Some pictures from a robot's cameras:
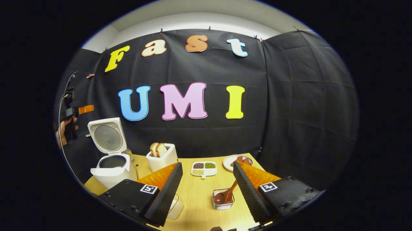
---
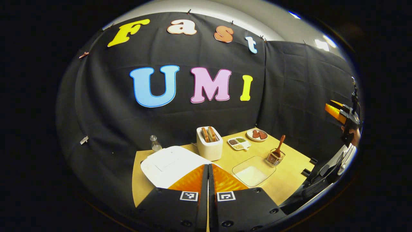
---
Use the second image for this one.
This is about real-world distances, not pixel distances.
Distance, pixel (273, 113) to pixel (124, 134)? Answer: It comes to 1441 millimeters.
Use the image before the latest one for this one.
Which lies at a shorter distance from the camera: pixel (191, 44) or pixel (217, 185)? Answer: Pixel (217, 185) is nearer.
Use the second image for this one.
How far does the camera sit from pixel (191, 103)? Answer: About 677 millimeters from the camera.
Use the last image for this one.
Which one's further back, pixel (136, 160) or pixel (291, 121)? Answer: Pixel (291, 121) is farther.
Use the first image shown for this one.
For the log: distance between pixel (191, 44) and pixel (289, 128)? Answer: 1176 millimeters
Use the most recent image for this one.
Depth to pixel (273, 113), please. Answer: 1008 millimeters from the camera.
